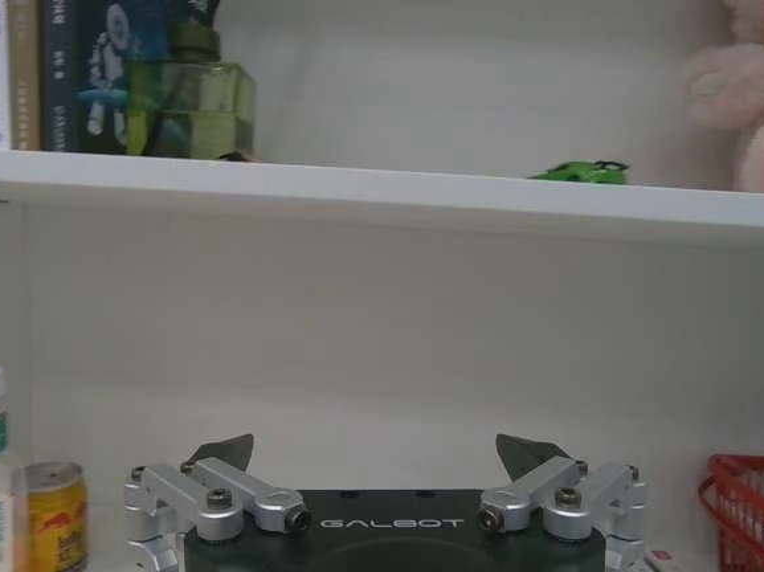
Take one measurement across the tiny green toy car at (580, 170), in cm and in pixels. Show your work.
Actual size ≈ 4.9 cm
Edges: (550, 169), (627, 173)
Apparent size = √((627 − 550)² + (173 − 169)²) = 77 px
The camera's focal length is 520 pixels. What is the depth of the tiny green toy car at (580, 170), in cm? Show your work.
Depth = focal length × actual size / apparent size = 520 × 4.9 / 77 = 33.1 cm
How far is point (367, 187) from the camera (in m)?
0.292
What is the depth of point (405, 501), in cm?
13.6
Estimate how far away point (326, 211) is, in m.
0.374
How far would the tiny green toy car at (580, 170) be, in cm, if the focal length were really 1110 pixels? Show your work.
Depth = focal length × actual size / apparent size = 1110 × 4.9 / 77 = 70.6 cm
